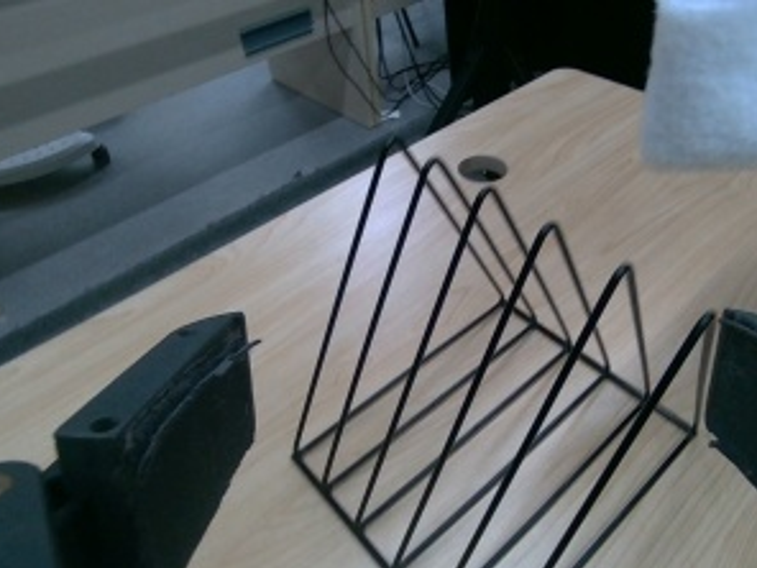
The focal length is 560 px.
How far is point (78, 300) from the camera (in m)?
1.290
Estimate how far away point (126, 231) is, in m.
1.461
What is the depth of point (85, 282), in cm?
132.9
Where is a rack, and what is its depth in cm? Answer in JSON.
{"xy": [453, 497], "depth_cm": 32.0}
